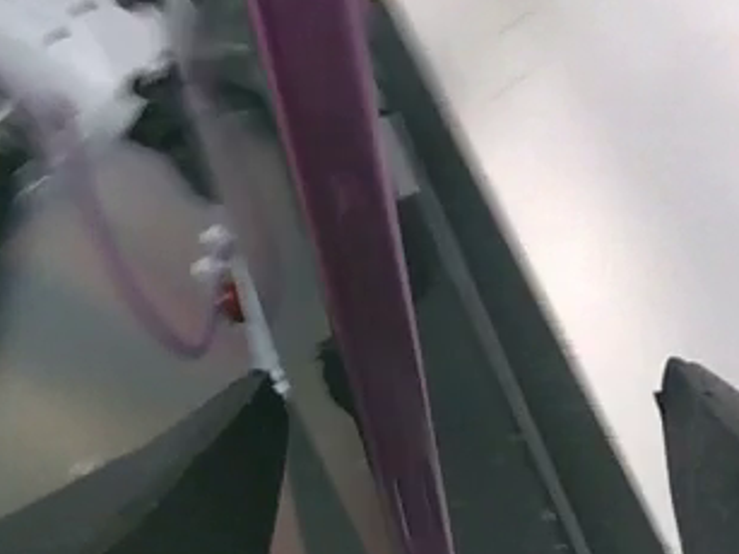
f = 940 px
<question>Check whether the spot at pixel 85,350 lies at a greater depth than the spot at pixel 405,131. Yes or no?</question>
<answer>yes</answer>
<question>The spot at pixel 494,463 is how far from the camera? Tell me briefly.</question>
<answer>The depth is 42.0 cm.</answer>
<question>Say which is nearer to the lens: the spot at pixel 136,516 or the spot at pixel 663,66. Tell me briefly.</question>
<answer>The spot at pixel 136,516.</answer>
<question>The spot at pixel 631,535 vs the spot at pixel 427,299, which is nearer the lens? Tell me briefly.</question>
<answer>The spot at pixel 631,535, it seems.</answer>
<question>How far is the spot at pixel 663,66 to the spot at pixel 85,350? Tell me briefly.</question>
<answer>42.8 cm</answer>
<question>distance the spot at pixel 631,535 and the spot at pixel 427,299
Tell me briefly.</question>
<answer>Approximately 16.8 cm.</answer>
